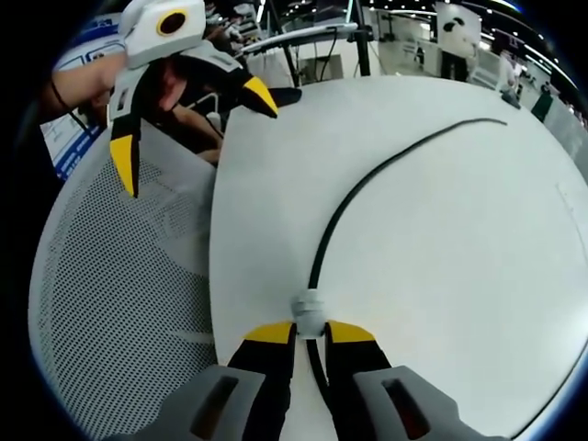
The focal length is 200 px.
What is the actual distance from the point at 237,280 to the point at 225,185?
4.91 inches

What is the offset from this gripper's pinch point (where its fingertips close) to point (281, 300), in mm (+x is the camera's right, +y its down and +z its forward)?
(-20, -9, 11)

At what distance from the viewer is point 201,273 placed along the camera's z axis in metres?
0.18

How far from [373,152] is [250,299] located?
195 millimetres

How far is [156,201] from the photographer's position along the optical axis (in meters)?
0.17

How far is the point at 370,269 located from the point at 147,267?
0.20 m

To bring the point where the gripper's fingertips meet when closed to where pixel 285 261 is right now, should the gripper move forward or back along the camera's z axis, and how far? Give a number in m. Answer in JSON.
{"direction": "forward", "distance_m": 0.028}

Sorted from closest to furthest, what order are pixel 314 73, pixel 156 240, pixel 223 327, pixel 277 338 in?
pixel 277 338 → pixel 223 327 → pixel 156 240 → pixel 314 73

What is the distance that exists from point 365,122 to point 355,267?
0.689 feet

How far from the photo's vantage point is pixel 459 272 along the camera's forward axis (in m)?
0.12

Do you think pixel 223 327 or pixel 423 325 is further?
pixel 223 327

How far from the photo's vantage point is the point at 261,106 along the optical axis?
6.45 inches

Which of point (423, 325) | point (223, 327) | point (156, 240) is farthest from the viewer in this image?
point (156, 240)

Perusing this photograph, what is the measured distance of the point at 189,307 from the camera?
156mm

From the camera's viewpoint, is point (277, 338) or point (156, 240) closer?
point (277, 338)

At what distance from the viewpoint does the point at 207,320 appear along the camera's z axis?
0.527ft

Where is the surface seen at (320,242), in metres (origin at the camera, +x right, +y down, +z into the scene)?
(0.014, 0.010, 0.152)

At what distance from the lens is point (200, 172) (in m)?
0.24

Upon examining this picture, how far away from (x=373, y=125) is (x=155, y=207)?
0.960 feet

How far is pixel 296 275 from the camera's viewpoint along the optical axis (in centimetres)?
14.5

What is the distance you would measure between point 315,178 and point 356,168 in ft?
0.14

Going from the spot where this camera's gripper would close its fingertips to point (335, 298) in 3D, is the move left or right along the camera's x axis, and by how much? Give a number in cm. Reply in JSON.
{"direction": "right", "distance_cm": 1.9}

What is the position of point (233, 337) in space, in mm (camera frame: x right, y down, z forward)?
(-53, 84, 127)

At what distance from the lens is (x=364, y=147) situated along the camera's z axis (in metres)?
0.21

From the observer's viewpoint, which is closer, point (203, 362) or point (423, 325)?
point (423, 325)

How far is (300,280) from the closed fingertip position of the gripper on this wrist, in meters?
0.03

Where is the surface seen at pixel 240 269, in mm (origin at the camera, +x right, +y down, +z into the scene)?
(-53, 35, 157)
